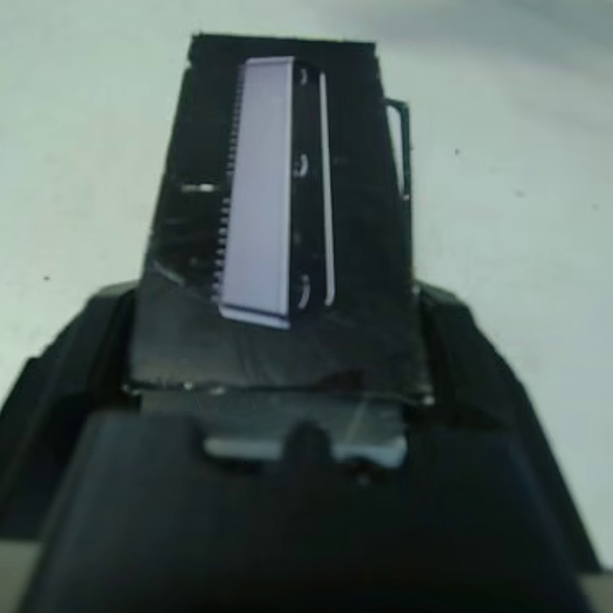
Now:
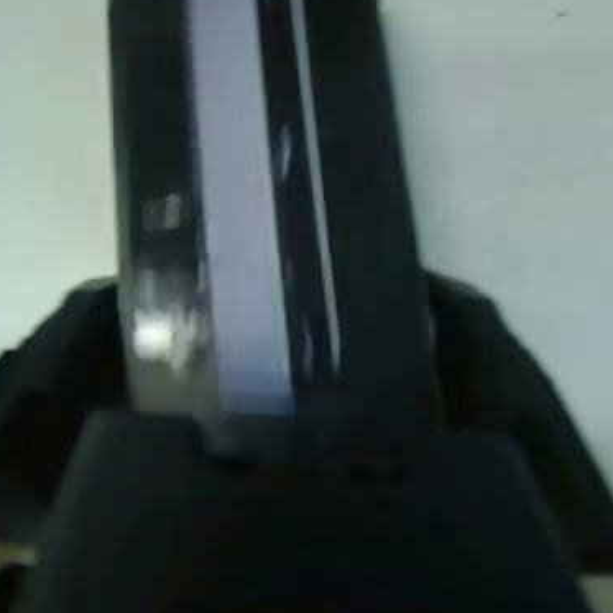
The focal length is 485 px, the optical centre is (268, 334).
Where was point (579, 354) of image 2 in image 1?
hidden
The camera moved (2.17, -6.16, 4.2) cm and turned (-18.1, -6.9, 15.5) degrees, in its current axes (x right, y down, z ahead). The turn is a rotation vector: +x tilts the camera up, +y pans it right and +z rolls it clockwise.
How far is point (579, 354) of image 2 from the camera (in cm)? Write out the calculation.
In image 1: hidden, so can't triangulate
Estimated depth ~ 10.5 cm
